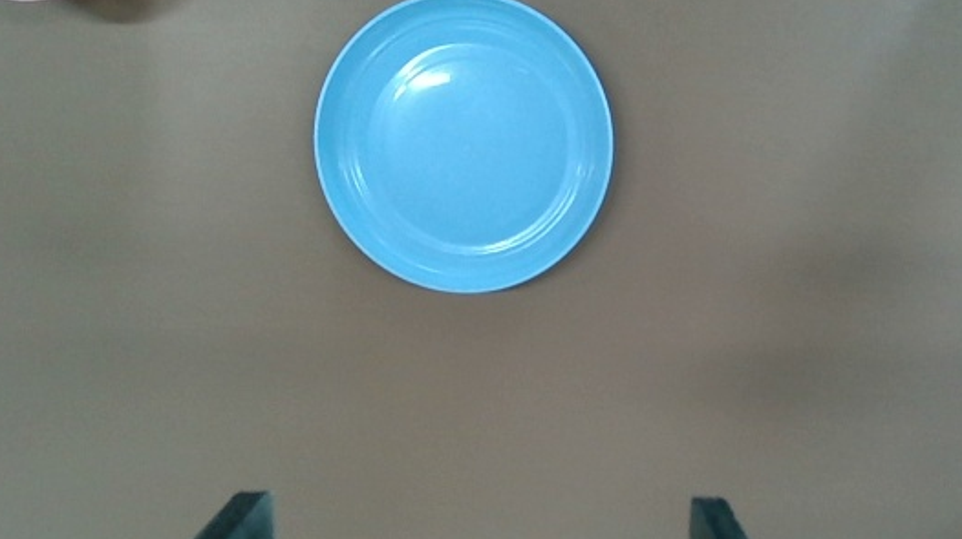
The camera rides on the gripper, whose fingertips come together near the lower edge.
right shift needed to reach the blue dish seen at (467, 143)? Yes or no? No.
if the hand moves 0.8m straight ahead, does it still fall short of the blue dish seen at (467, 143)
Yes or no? No.
